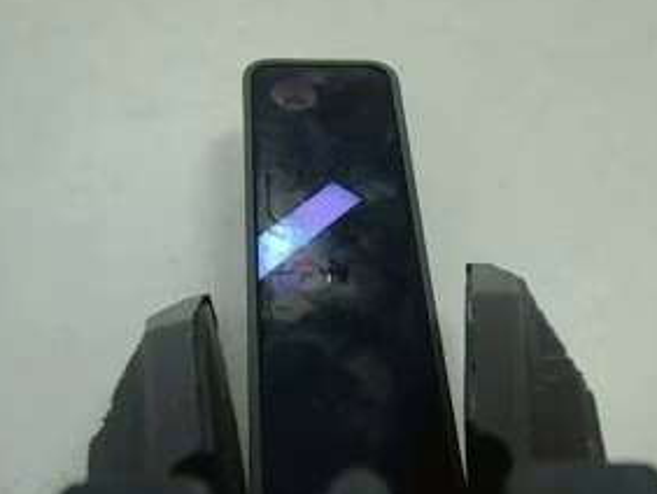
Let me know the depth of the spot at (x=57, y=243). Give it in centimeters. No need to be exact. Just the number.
13
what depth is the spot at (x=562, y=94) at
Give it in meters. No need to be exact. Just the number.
0.16
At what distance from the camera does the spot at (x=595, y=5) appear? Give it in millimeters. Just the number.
171
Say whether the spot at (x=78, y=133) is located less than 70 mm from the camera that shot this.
no
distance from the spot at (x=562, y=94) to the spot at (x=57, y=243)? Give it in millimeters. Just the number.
111
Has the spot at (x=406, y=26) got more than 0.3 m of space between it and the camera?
no
